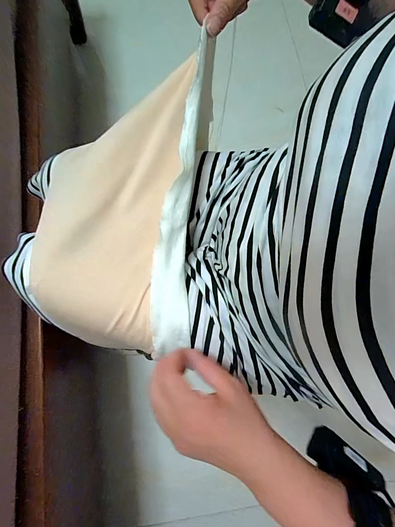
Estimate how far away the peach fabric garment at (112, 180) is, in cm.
30.4
